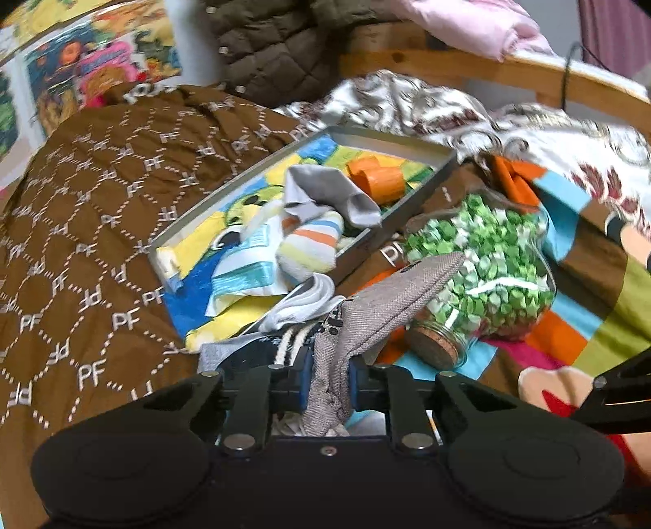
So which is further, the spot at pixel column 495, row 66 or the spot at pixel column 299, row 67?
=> The spot at pixel column 299, row 67
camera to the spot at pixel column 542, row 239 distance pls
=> Roughly 8.9 in
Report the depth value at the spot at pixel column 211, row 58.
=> Roughly 32.7 in
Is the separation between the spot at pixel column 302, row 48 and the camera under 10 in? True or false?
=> False
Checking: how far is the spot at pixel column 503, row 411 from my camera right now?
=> Roughly 2.6 in
